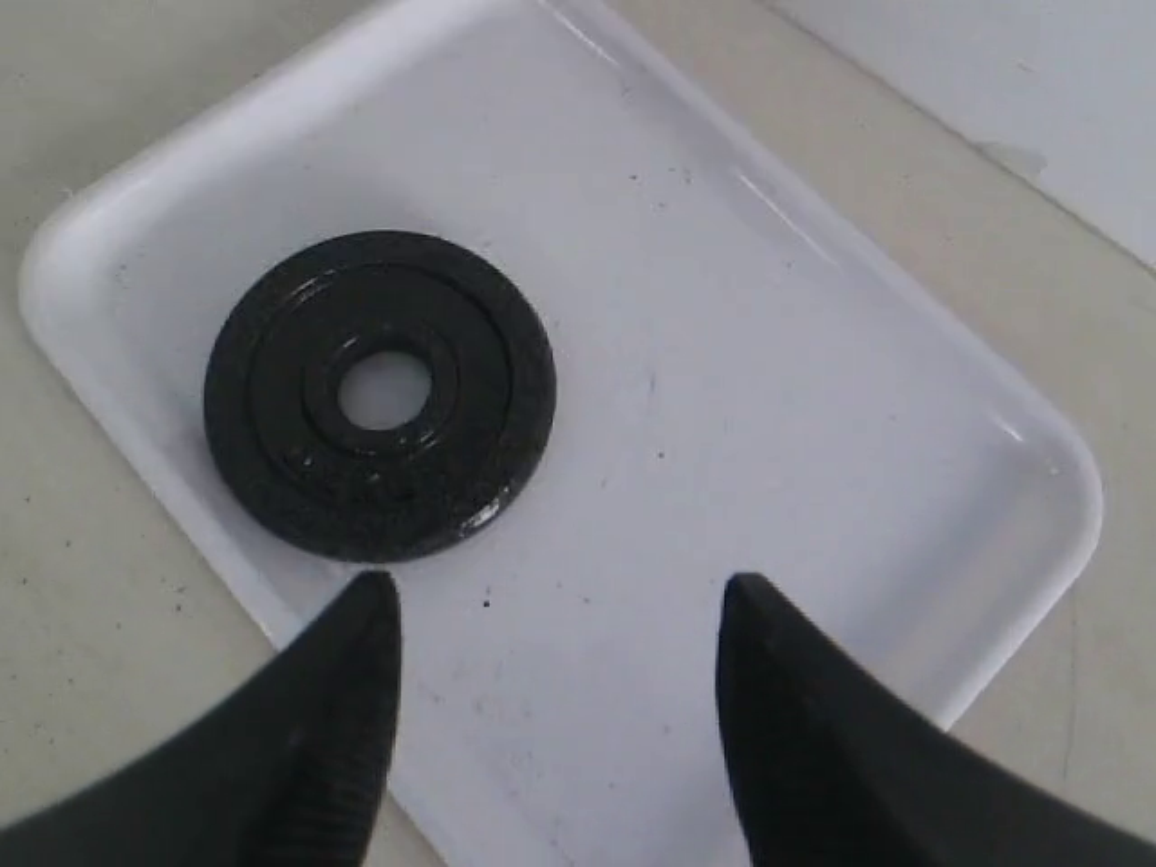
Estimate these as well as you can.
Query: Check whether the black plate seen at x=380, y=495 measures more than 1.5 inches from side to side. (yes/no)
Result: Yes
